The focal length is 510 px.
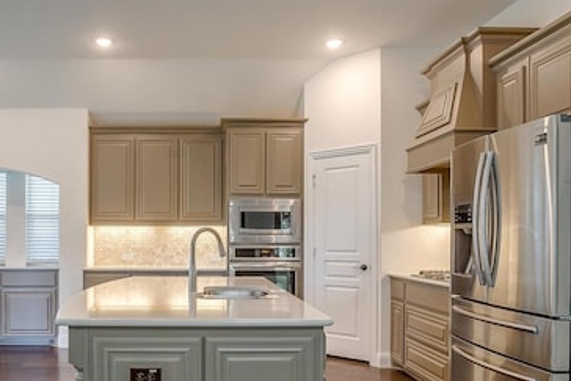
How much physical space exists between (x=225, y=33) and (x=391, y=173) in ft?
6.64

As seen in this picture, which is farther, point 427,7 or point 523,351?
point 427,7

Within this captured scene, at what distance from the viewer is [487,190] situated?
286cm

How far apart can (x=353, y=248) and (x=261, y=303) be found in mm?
2897

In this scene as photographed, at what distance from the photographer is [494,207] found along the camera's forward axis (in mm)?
2807

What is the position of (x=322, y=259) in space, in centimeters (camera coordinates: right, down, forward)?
(37, 73, 537)

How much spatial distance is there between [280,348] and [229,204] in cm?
375

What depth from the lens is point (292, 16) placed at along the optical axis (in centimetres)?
439

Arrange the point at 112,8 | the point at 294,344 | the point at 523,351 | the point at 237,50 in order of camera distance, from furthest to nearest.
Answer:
the point at 237,50 > the point at 112,8 > the point at 523,351 > the point at 294,344

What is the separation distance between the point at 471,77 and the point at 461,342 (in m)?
1.93

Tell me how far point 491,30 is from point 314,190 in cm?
225

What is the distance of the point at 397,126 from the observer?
5.15 meters

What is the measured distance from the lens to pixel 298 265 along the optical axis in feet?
18.3

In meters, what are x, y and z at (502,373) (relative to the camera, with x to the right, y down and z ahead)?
(1.10, 0.95, 2.71)

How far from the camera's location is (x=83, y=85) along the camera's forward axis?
17.8ft

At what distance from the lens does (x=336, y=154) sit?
539cm

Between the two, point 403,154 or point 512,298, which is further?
point 403,154

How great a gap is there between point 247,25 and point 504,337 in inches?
125

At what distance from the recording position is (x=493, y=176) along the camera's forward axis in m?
2.85

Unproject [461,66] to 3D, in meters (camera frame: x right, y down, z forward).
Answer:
(1.26, -0.89, 4.09)

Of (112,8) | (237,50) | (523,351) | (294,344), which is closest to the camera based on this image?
(294,344)

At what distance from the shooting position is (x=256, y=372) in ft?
6.34
